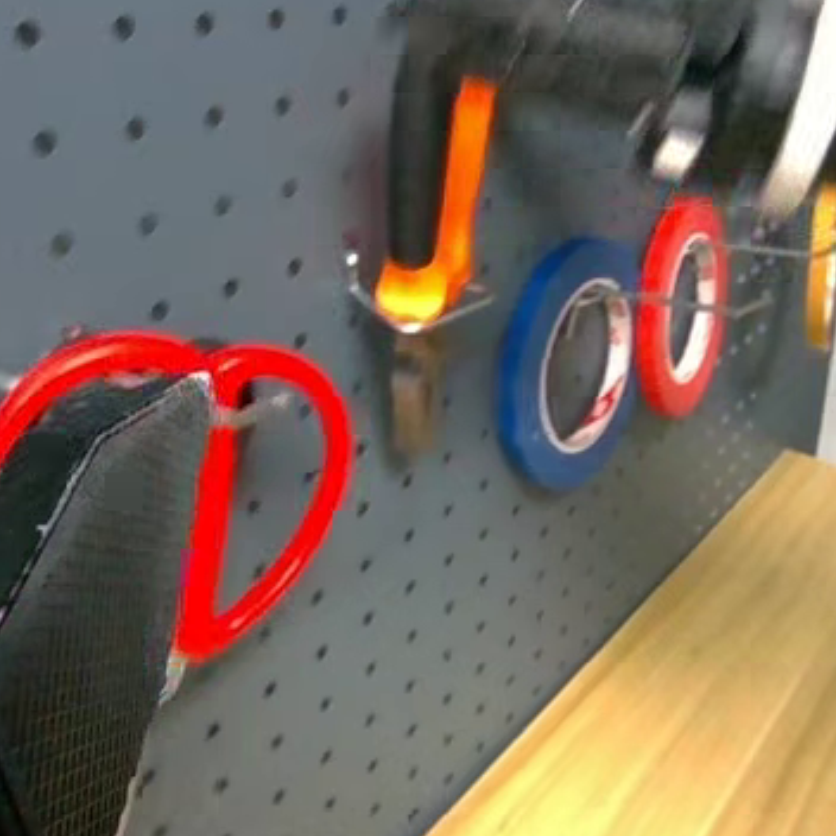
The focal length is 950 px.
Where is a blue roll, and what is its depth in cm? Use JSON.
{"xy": [585, 267], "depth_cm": 39.5}
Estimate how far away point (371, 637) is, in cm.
35.5
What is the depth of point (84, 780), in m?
0.070
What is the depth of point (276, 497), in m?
0.299
